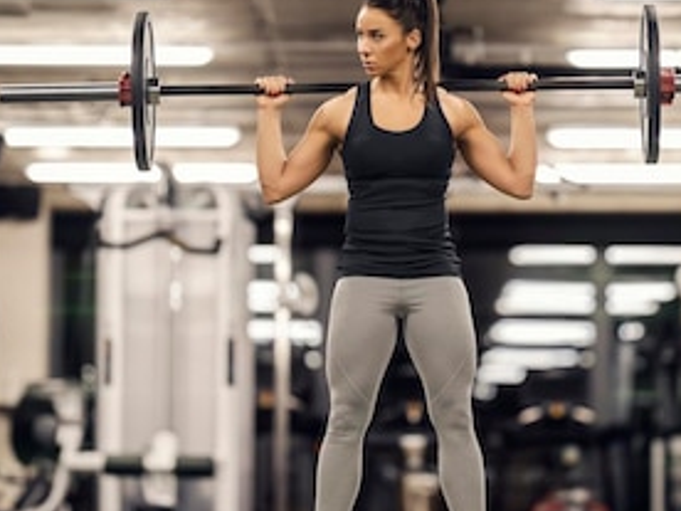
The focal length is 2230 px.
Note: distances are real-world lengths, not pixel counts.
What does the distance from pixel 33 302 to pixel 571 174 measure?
569cm

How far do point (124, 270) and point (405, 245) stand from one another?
886 cm

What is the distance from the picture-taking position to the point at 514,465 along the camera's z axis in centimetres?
1935

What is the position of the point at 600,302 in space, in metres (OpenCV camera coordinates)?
(2.55, 0.46, 21.78)

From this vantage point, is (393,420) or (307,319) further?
(307,319)

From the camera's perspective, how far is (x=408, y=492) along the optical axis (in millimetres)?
15051

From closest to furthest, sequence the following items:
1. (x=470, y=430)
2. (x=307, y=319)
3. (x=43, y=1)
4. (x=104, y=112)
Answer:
(x=470, y=430)
(x=43, y=1)
(x=104, y=112)
(x=307, y=319)

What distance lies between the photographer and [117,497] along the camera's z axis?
529 inches

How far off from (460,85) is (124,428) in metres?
8.60

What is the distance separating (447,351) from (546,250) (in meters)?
17.4

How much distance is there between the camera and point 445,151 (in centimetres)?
480

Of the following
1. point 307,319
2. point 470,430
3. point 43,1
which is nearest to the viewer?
point 470,430

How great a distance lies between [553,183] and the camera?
17.5 m

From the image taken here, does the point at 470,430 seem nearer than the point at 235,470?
Yes

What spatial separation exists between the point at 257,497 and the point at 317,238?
2.55 m

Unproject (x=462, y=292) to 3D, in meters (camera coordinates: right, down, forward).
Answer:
(0.26, 0.08, 4.82)

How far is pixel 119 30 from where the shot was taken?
1336 centimetres

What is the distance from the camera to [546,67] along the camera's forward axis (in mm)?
13545

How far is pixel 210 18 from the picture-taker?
1332 centimetres

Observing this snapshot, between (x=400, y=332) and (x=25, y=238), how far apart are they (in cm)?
1378

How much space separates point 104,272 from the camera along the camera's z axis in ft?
43.8

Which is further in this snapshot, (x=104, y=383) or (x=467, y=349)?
(x=104, y=383)

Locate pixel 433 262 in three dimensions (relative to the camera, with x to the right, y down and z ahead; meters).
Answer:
(0.20, 0.02, 4.84)
